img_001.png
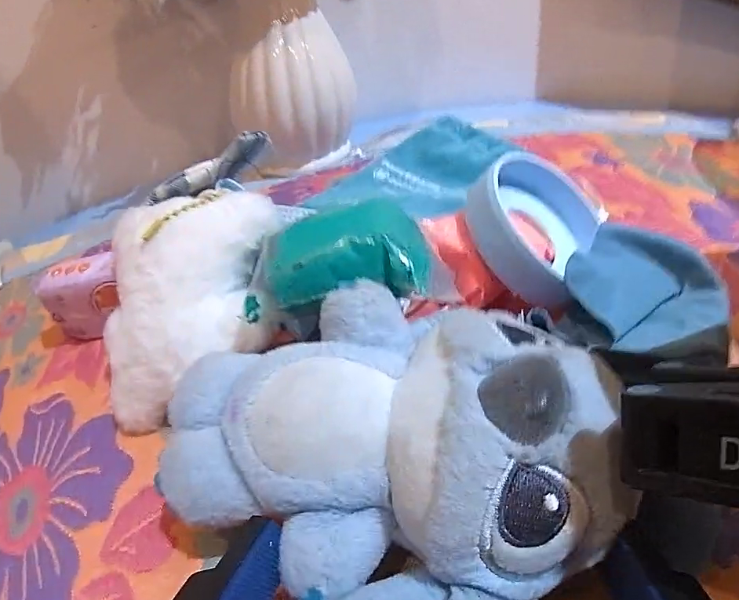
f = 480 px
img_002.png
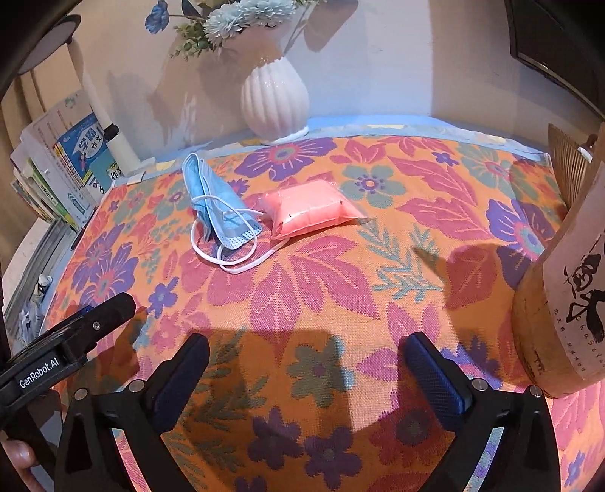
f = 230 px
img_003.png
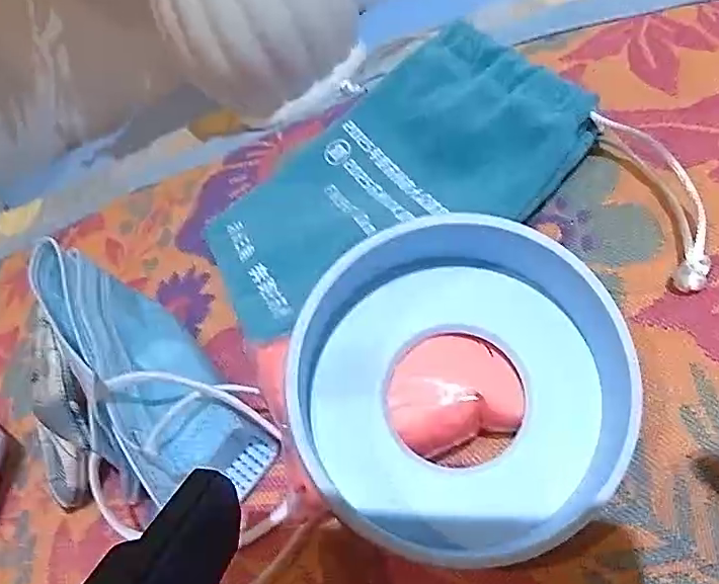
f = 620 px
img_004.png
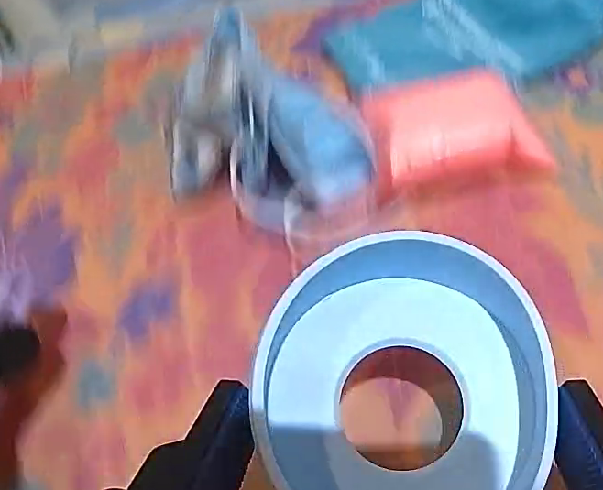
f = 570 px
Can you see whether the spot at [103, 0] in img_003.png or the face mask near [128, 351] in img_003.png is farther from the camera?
the spot at [103, 0] in img_003.png
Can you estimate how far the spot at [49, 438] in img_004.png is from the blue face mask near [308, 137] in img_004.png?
0.148 metres
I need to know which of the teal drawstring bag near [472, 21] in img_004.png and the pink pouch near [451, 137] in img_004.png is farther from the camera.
the teal drawstring bag
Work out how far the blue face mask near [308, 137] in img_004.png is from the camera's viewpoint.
0.200 metres
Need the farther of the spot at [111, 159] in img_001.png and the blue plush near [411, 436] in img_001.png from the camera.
the spot at [111, 159] in img_001.png
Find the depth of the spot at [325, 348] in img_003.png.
0.126 metres
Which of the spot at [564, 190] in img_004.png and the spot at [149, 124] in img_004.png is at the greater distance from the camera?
the spot at [149, 124] in img_004.png
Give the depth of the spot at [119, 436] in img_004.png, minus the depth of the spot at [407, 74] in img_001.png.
-0.246 metres
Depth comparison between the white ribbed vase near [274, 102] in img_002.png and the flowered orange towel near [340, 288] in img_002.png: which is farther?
the white ribbed vase
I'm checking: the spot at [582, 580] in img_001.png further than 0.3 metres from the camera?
nope
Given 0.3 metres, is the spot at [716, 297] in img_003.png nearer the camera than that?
yep
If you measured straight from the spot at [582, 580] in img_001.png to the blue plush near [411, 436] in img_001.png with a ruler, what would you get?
0.066 metres
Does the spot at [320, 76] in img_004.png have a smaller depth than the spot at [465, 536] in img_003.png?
nope
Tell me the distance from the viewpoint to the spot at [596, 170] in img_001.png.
0.293 metres
